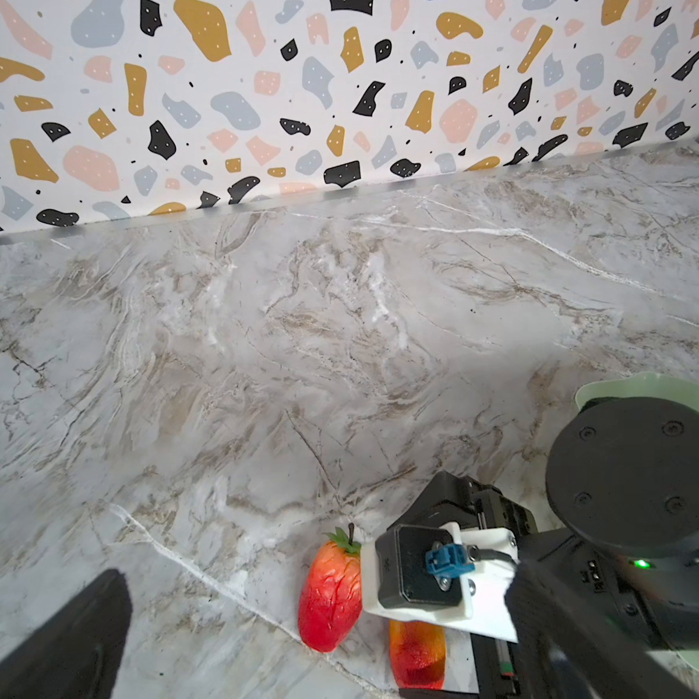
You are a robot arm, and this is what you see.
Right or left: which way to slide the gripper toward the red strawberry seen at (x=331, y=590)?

right

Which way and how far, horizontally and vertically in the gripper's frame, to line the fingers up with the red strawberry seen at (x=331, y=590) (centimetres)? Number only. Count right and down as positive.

(1.2, 18.0)

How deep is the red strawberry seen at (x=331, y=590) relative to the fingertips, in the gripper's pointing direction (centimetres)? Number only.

12.7

